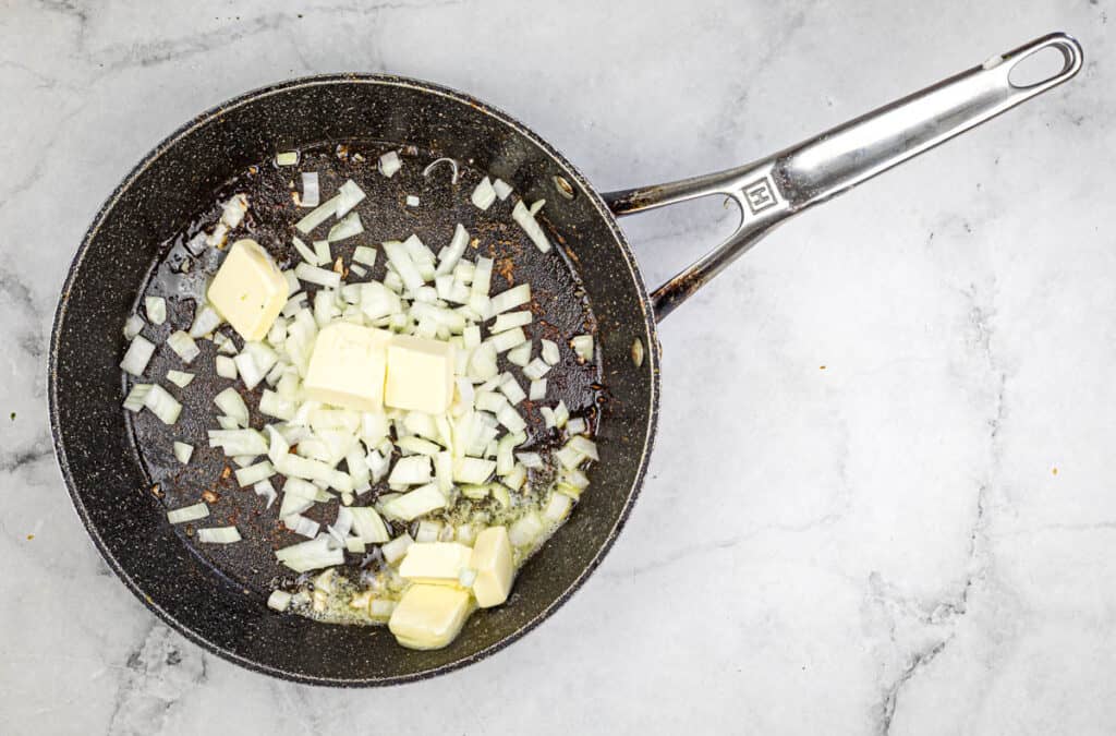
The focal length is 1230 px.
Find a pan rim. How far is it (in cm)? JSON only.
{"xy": [203, 122], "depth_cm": 54.3}
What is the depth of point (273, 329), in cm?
57.4
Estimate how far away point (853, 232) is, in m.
0.601
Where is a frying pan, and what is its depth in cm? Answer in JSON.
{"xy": [589, 252], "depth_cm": 58.2}
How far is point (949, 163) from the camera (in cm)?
60.4
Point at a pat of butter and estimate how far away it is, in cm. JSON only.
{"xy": [247, 289], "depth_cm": 55.4}
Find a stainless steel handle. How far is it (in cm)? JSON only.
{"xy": [845, 157], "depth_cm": 50.7}
